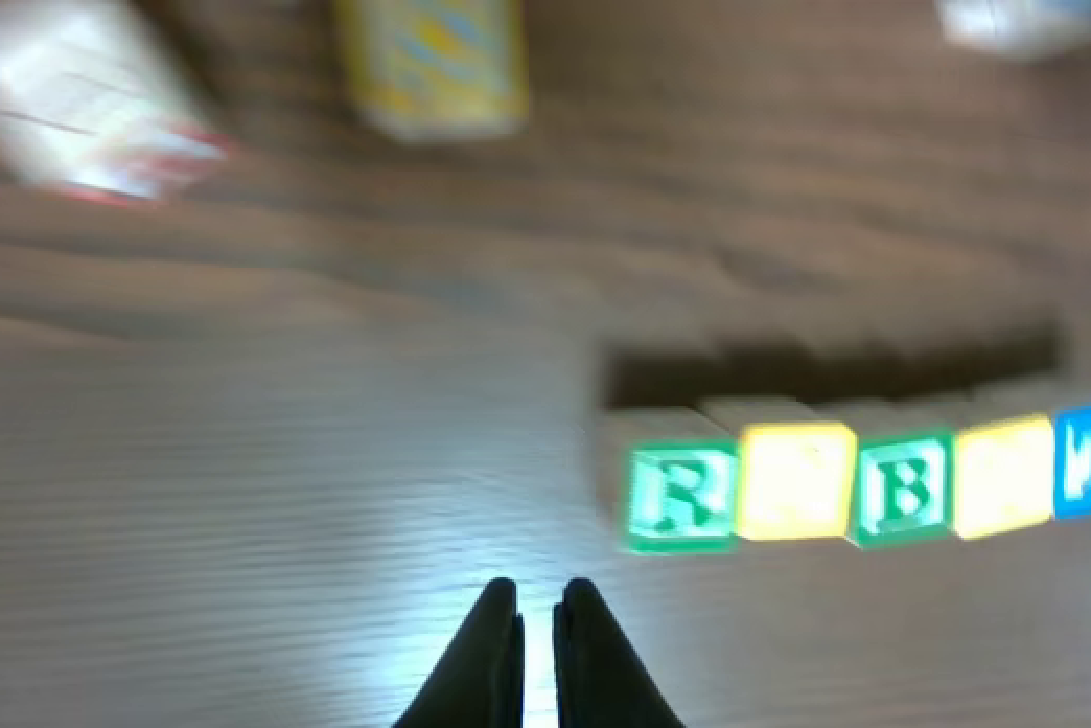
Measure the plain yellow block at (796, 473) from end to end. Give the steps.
Real size ~ 3.1 cm
Opposite edges: (796, 423), (796, 538)
Size in the image = 538 - 423 = 115 px
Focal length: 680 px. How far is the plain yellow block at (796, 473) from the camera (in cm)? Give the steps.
Depth = focal length * real size / size in the image = 680 * 3.1 / 115 = 18.3 cm
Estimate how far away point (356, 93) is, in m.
0.167
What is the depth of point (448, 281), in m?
0.179
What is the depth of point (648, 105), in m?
0.179
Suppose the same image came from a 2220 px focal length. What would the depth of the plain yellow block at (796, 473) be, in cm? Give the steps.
Depth = focal length * real size / size in the image = 2220 * 3.1 / 115 = 59.8 cm
